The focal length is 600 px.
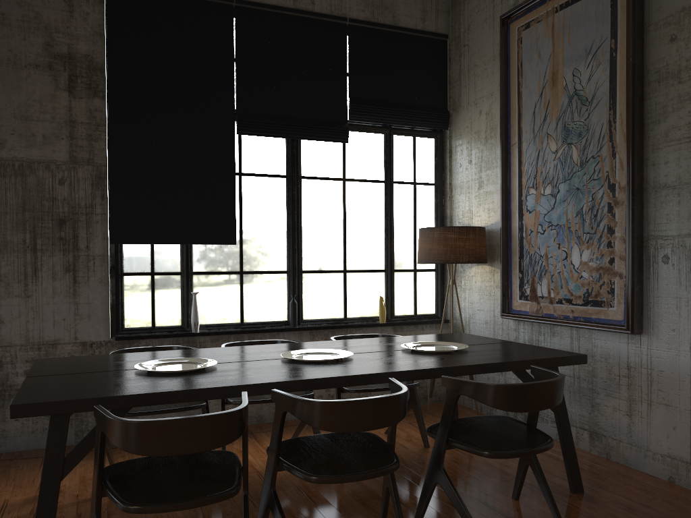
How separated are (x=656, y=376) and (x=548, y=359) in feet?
3.55

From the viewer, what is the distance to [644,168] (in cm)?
471

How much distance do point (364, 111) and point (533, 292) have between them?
273cm

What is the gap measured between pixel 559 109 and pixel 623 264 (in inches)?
62.4

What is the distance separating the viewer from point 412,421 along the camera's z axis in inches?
251

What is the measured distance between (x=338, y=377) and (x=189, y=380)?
34.3 inches

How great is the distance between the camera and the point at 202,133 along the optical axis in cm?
604

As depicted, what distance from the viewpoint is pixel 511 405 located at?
133 inches

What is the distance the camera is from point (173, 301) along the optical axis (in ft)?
19.8

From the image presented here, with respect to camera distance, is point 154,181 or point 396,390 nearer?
point 396,390

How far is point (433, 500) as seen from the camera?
13.8 feet

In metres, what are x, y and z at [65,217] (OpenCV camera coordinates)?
(-2.59, -0.56, 5.55)

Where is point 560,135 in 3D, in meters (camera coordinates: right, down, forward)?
(1.96, -1.30, 5.45)

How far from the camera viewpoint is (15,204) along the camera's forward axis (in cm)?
538

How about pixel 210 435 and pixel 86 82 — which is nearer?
pixel 210 435

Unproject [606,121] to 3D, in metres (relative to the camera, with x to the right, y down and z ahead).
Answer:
(2.17, -1.30, 4.96)

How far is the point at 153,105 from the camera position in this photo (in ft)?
19.2

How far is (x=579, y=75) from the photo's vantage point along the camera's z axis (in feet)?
17.2

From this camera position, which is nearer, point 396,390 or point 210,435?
point 210,435

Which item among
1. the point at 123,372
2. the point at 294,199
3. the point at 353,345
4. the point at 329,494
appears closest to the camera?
the point at 123,372

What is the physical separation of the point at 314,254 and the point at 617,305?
10.3 ft

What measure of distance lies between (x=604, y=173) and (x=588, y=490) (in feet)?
8.33

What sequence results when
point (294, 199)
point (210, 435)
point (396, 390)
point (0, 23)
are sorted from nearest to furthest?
point (210, 435) < point (396, 390) < point (0, 23) < point (294, 199)
